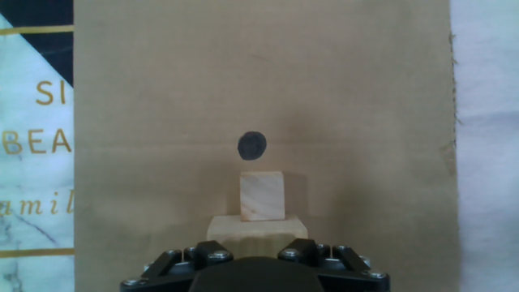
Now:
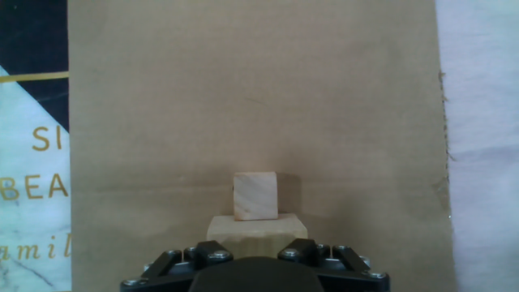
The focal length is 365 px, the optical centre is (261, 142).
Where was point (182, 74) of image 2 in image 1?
[188, 30]
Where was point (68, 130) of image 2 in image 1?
[72, 85]
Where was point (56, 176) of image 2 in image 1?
[59, 131]
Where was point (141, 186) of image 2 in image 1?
[145, 143]
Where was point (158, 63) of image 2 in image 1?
[164, 19]
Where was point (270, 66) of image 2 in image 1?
[278, 24]
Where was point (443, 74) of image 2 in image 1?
[453, 36]
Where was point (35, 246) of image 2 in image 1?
[37, 202]
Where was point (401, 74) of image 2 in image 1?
[411, 35]
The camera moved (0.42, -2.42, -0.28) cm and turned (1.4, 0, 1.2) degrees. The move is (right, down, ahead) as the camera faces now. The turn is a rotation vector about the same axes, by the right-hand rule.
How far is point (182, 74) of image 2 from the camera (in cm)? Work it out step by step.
Match in image 1: (188, 30)
Lens distortion: small
With the camera's turn undone = (188, 30) rotated by (-1.4, 0, -1.2) degrees = (186, 41)
Parallax in y = 41 - 74 = -33 px
Pixels from centre = 41 - 142 = -101 px
Depth = (focal length * move down - pixels from centre * move ahead) / parallax = (365 * (-2.42) - (-101) * (-0.28)) / (-33) = (-883.3 - 28.28) / (-33) = -911.58 / (-33) = 27.6 cm
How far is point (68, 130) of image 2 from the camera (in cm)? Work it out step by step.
Match in image 1: (72, 85)
Lens distortion: small
With the camera's turn undone = (72, 85) rotated by (-1.4, 0, -1.2) degrees = (72, 98)
Parallax in y = 98 - 130 = -32 px
Pixels from centre = 98 - 142 = -44 px
Depth = (focal length * move down - pixels from centre * move ahead) / parallax = (365 * (-2.42) - (-44) * (-0.28)) / (-32) = (-883.3 - 12.32) / (-32) = -895.62 / (-32) = 28.0 cm
